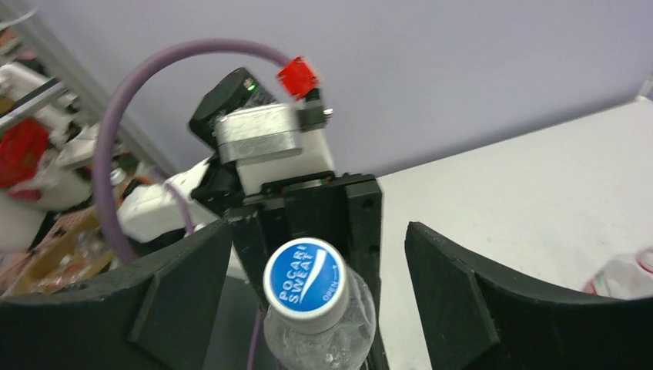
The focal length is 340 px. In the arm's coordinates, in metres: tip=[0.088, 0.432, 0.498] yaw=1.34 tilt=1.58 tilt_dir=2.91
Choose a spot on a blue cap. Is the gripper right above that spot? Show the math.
Blue cap: at (303, 279)
Where the gripper would land: below the image
Offset right in the image ≈ 0.000 m
Offset up in the image ≈ -0.033 m (measured parallel to the ground, though from here the point appears above the landing spot)
Image right, in the arm's axes = (cos(yaw), sin(yaw)) = (cos(1.34), sin(1.34)) = (0.229, 0.973)
Image up, in the arm's axes = (-sin(yaw), cos(yaw)) = (-0.973, 0.229)
Move = offset right · image right + offset up · image up = 0.000 · (0.229, 0.973) + (-0.033) · (-0.973, 0.229) = (0.032, -0.008) m
New position = tip + move = (0.088, 0.432) + (0.032, -0.008) = (0.120, 0.424) m
Length of the move = √(0.032² + (-0.008)²) = 0.033 m
Lined up (within 0.02 m)? 0.033 ≥ 0.02, so no
